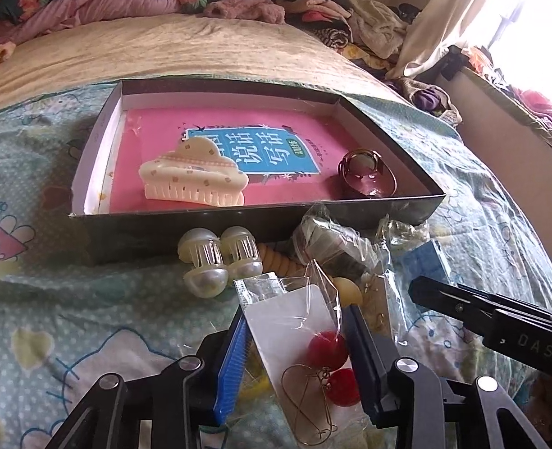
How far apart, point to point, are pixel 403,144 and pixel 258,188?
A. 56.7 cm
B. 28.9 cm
B
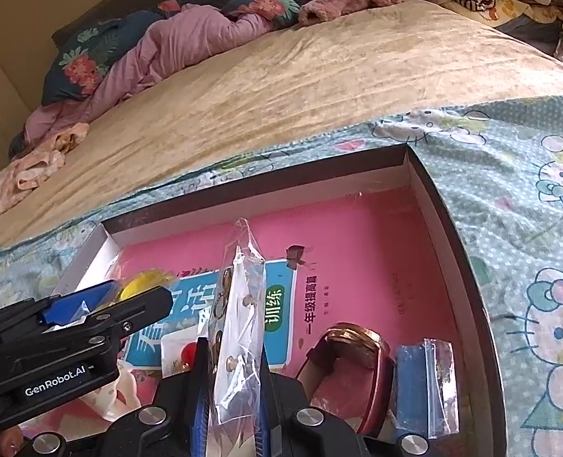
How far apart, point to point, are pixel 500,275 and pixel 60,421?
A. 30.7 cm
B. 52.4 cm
A
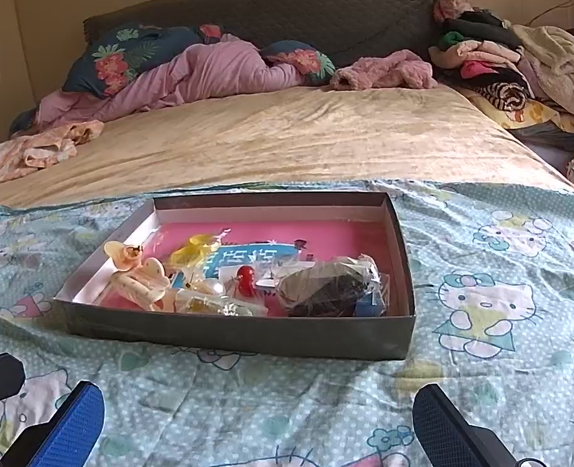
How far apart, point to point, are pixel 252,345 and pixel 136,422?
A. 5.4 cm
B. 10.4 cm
B
